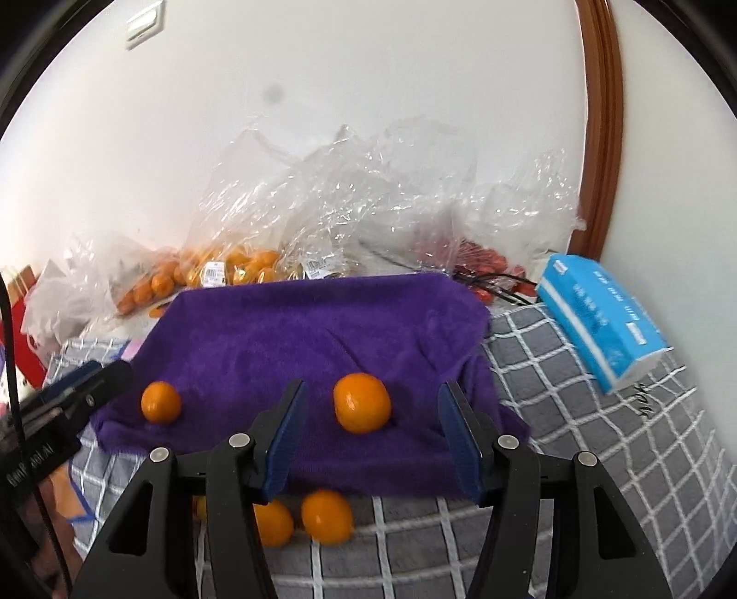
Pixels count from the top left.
- Test: the round orange located at (362, 400) width greater than 54 millimeters? Yes or no?
= no
- How far away from the viewer does the round orange located at (362, 400) sit? I need it in millimeters. Leave out the unit.
= 182
- Which sits in front relative to the camera, the blue tissue pack or the purple towel?
= blue tissue pack
